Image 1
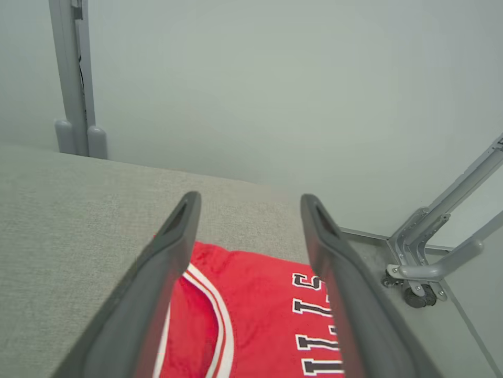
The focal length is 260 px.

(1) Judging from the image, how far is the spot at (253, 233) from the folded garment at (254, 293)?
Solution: 9.8 centimetres
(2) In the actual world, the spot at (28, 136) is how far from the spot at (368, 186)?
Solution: 90.0 centimetres
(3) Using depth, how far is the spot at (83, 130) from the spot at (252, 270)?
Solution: 56.0 centimetres
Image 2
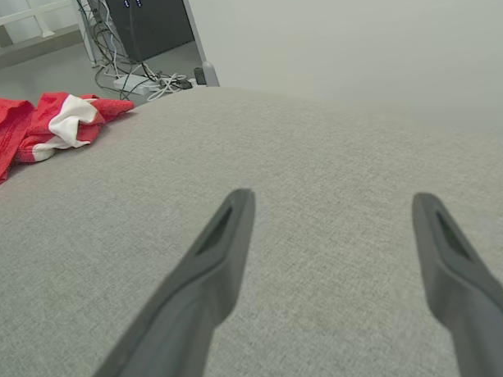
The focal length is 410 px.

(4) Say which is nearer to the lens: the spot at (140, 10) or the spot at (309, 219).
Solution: The spot at (309, 219)
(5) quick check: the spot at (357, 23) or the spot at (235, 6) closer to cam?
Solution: The spot at (357, 23)
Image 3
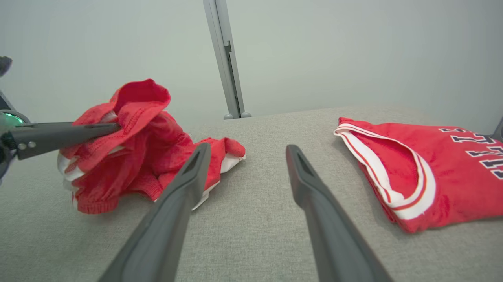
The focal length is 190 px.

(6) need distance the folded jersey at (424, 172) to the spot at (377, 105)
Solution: 25.2 centimetres
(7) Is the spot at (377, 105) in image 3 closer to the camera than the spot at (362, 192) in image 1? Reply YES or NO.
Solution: YES
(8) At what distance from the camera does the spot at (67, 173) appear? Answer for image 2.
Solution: 44.4 centimetres
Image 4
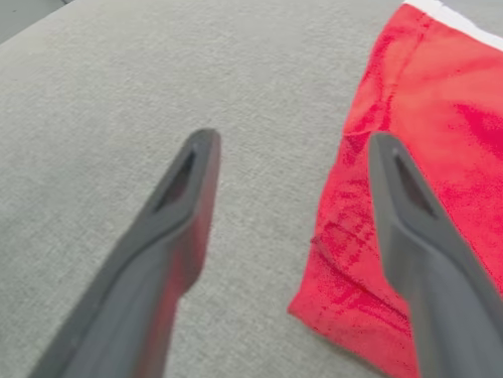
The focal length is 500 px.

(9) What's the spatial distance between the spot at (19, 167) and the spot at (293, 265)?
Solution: 22.5 centimetres
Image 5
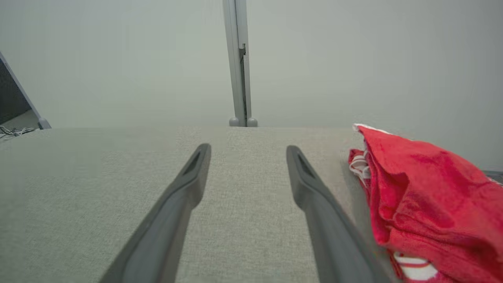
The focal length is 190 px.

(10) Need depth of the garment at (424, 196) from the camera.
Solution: 16.2 centimetres
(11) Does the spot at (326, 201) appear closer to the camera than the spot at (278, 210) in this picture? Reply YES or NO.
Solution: YES
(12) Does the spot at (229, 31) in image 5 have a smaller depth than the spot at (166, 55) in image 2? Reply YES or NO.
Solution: YES
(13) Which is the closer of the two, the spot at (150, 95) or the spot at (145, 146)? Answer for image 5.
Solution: The spot at (145, 146)
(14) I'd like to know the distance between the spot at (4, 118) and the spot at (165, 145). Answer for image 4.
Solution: 17.2 centimetres
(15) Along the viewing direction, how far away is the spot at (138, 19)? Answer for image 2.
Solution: 200.3 centimetres
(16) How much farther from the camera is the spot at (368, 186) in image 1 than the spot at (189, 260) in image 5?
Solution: 57.8 centimetres
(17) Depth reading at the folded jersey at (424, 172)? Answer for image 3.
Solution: 20.7 centimetres
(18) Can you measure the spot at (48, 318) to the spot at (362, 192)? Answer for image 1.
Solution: 77.6 centimetres
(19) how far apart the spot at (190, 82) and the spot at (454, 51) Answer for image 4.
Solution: 21.1 centimetres
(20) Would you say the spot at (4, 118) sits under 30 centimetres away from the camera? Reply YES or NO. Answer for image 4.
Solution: NO
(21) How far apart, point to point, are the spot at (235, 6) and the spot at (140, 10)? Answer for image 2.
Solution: 123.3 centimetres
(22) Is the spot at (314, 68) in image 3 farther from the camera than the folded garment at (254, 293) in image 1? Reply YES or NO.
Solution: YES
